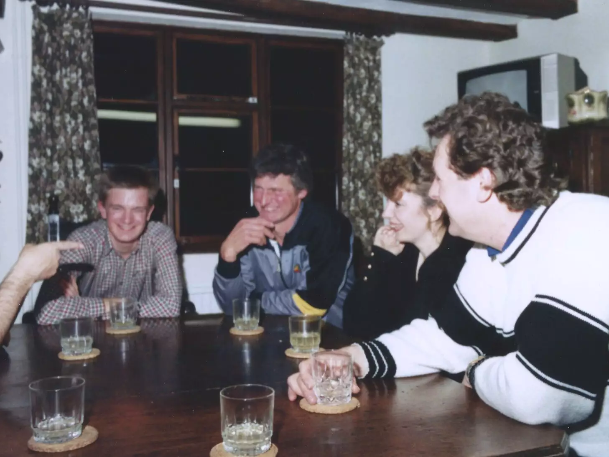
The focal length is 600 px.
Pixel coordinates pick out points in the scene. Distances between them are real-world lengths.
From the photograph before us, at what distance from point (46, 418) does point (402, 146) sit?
4.17 meters

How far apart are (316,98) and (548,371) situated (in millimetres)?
3903

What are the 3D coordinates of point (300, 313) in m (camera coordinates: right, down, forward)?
(-0.02, 0.35, 2.46)

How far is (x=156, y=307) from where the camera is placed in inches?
90.8

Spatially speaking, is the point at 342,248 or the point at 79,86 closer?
the point at 342,248

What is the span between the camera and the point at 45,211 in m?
3.85

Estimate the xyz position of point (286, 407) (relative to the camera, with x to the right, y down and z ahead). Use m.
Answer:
(-0.04, 0.36, 1.21)

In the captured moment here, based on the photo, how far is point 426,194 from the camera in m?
2.22

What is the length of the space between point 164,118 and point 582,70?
2.99 meters

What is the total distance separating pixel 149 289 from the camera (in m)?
2.77

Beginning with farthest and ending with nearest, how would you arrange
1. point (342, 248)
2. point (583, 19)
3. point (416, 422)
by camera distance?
point (583, 19), point (342, 248), point (416, 422)

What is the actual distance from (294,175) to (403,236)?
720mm

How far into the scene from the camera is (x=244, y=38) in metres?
4.47

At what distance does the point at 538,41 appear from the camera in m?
4.68

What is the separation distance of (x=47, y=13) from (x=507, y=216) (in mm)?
3532

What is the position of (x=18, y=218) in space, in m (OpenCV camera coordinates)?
(-1.83, -0.06, 3.88)

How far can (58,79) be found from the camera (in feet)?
12.7

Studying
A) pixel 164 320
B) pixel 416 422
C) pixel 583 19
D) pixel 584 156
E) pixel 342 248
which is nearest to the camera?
pixel 416 422

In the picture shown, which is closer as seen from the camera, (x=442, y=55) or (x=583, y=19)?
(x=583, y=19)

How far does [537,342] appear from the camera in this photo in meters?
1.10

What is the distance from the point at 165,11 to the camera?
13.5ft

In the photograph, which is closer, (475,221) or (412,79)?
(475,221)

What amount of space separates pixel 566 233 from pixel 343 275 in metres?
1.59
